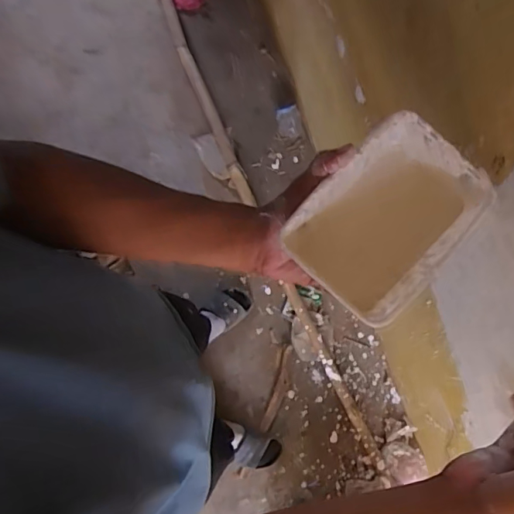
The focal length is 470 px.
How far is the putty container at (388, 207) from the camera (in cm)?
44.5
